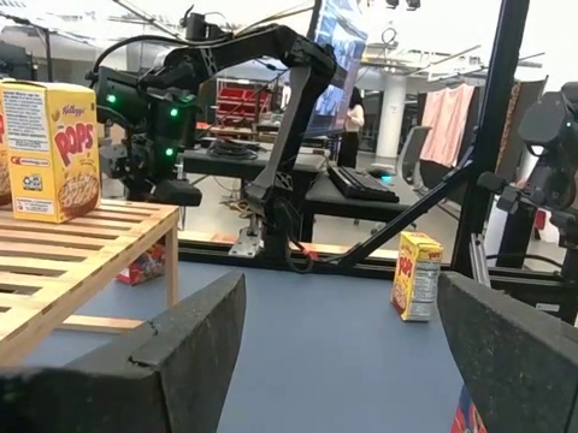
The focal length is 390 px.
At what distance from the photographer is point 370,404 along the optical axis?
0.406 meters

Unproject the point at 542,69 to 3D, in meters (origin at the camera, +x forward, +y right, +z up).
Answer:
(3.791, 2.557, 1.487)

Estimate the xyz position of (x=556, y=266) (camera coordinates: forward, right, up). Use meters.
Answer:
(0.794, 0.569, -0.106)

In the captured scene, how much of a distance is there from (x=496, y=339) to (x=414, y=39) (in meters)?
5.195

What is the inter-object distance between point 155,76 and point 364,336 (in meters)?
0.460

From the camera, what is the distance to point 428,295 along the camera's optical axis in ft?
1.854

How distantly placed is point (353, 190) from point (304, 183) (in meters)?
0.145

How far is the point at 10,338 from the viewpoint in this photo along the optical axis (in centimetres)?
20.1

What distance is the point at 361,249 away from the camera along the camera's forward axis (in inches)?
28.63

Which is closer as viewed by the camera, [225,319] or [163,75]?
[225,319]

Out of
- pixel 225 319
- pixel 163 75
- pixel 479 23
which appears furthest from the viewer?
pixel 479 23

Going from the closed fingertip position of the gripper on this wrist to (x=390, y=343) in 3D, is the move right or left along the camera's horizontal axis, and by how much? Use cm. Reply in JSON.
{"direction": "right", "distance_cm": 12.3}

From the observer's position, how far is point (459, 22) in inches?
173.51

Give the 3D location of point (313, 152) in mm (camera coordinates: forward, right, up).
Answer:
(1457, 94, 239)

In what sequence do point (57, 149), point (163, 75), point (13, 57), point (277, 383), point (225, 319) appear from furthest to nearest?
point (13, 57), point (163, 75), point (277, 383), point (57, 149), point (225, 319)

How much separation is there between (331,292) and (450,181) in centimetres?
29.1

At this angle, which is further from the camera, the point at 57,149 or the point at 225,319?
the point at 57,149

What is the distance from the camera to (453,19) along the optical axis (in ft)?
14.479

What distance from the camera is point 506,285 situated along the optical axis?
2.352 ft

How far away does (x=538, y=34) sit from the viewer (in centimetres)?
381.8

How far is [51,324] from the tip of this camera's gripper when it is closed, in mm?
202

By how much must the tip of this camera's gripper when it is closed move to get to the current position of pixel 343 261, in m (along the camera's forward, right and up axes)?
(0.622, 0.088, -0.065)

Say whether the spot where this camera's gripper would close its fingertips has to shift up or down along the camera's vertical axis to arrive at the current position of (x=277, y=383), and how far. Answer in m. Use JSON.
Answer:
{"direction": "down", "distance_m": 0.165}

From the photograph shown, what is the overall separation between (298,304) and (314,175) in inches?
23.45

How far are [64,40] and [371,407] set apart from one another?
19.874 ft

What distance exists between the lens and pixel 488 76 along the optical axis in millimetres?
637

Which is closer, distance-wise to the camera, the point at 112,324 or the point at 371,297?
the point at 112,324
